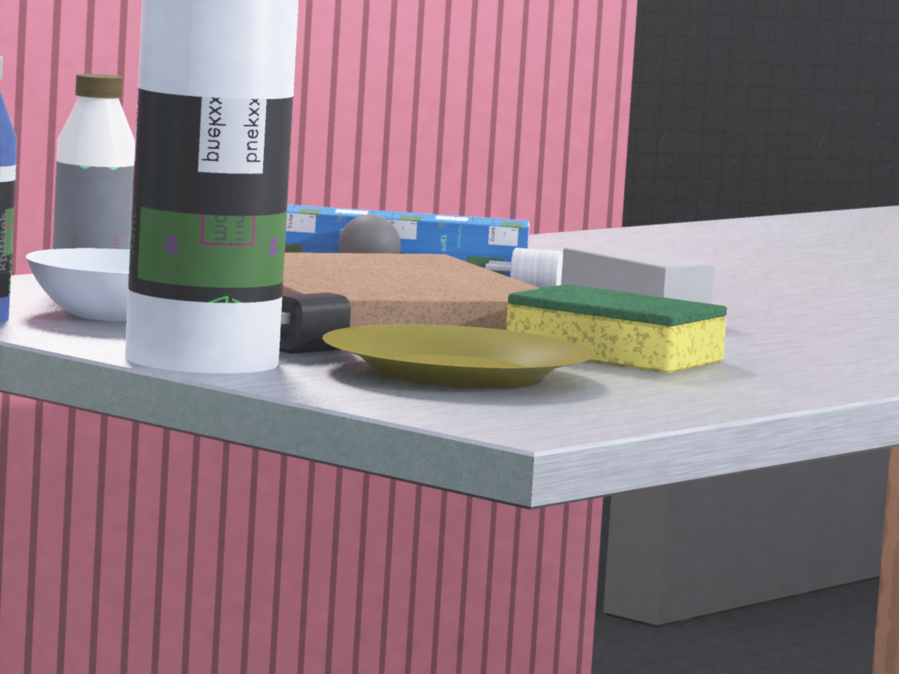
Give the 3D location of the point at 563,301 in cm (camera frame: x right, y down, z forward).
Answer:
(6.8, -2.1, 212.0)

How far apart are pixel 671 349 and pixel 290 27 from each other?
0.303 metres

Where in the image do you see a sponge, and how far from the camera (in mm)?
(624, 326), 2099 mm

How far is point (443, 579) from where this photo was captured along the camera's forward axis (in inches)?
129.28

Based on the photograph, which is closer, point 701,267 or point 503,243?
point 701,267

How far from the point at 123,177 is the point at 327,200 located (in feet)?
2.704

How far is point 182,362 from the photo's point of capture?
1.986 metres

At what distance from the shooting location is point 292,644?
10.283 ft

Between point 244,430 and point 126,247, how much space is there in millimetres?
381

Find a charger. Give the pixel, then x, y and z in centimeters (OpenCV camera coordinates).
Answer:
[532, 266], at (5.7, -4.8, 242.1)

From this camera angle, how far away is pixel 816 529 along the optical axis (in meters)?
4.487

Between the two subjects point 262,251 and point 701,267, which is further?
point 701,267

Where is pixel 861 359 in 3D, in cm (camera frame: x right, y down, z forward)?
(25.6, 1.4, 219.5)

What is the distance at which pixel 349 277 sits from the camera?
227.3 cm

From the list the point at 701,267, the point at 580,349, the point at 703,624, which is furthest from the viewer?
the point at 703,624

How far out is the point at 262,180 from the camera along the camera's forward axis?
198.2 centimetres

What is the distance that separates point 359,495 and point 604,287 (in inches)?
34.94

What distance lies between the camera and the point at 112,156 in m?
2.261

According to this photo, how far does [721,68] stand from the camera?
5.633 meters
